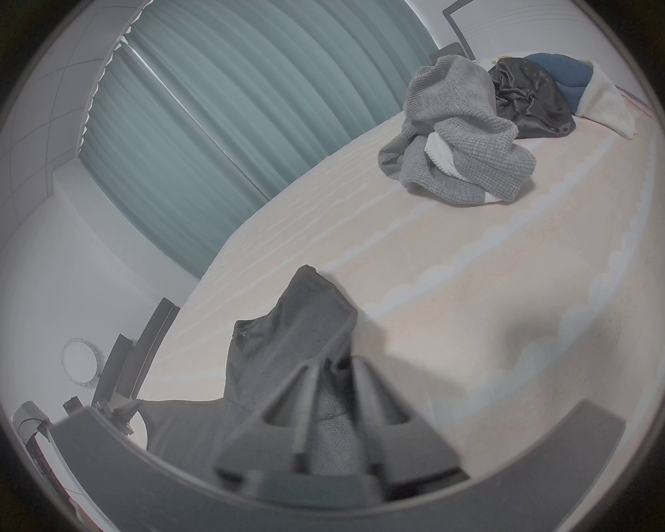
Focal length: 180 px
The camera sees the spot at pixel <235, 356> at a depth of 0.6 feet.
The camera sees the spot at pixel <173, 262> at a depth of 6.1 feet.
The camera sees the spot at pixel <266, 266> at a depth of 1.1 feet.
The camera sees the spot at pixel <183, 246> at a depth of 5.7 feet.
